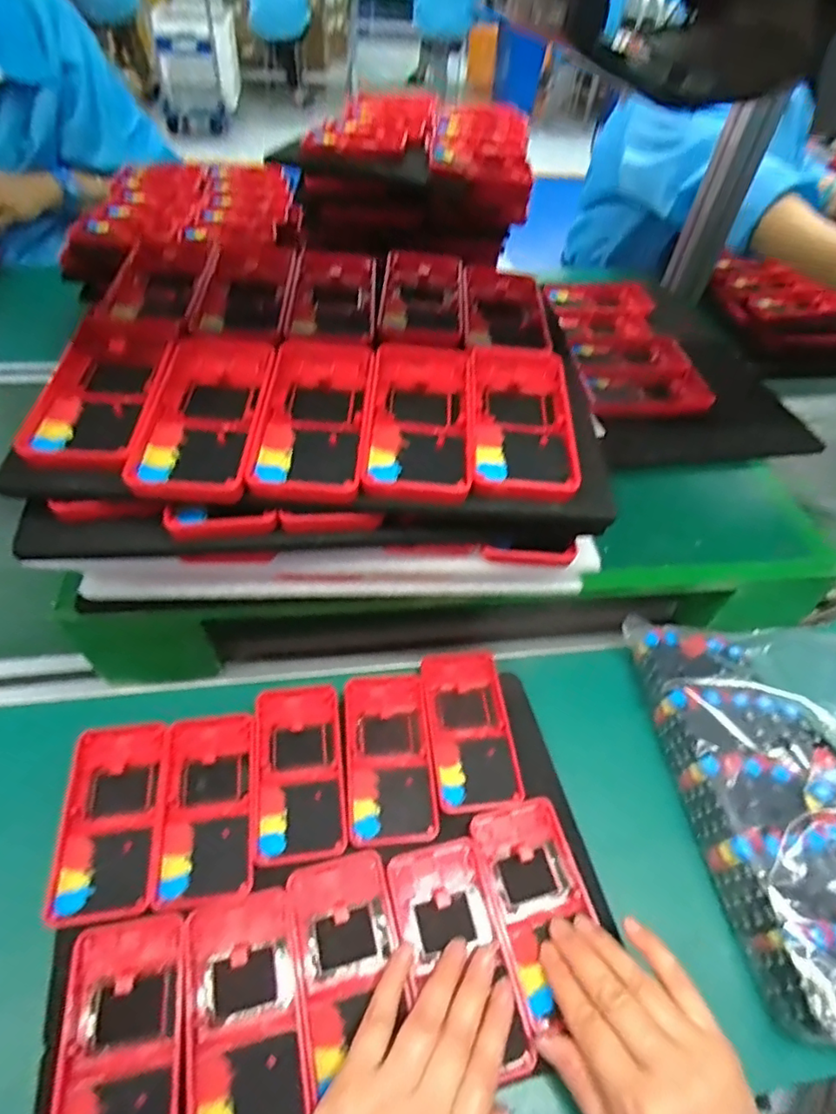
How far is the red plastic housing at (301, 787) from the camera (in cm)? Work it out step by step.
Opposite edges: (292, 688), (302, 863)
Physical size: about 12.7 cm
Apparent size = sqrt((302 - 292)^2 + (863 - 688)^2) = 175 px
Focal length: about 570 px
Distance = focal length * physical size / apparent size = 570 * 12.7 / 175 = 41.4 cm
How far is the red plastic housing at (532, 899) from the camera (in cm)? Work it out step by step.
Opposite edges: (492, 810), (553, 1025)
Physical size: about 14.7 cm
Apparent size = sqrt((553 - 492)^2 + (1025 - 810)^2) = 223 px
Distance = focal length * physical size / apparent size = 570 * 14.7 / 223 = 37.6 cm
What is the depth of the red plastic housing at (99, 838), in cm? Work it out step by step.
Opposite edges: (131, 725), (95, 922)
Physical size: about 13.6 cm
Apparent size = sqrt((131 - 95)^2 + (922 - 725)^2) = 200 px
Distance = focal length * physical size / apparent size = 570 * 13.6 / 200 = 38.8 cm
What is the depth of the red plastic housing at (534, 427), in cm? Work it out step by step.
Opposite edges: (526, 349), (526, 500)
Physical size: about 9.6 cm
Apparent size = 500 - 349 = 151 px
Distance = focal length * physical size / apparent size = 570 * 9.6 / 151 = 36.2 cm
